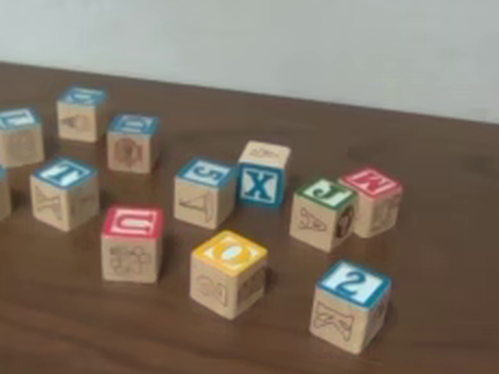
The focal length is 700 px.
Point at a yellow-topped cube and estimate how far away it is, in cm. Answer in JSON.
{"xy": [227, 258], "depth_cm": 36.3}
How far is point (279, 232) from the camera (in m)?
0.440
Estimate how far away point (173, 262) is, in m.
0.406
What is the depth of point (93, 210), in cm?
43.9
